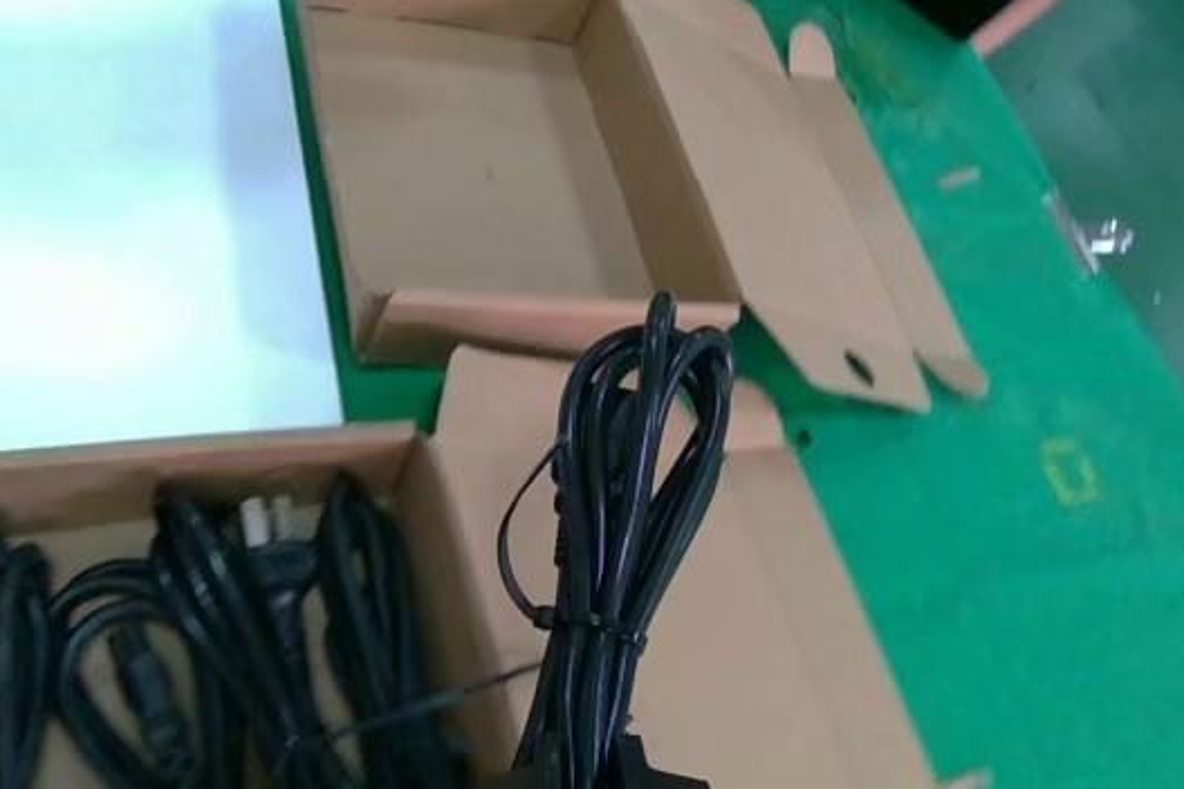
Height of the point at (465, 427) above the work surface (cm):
5.1
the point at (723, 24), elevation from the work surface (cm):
2.5
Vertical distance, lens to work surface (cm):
34.2
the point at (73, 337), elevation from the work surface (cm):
0.0
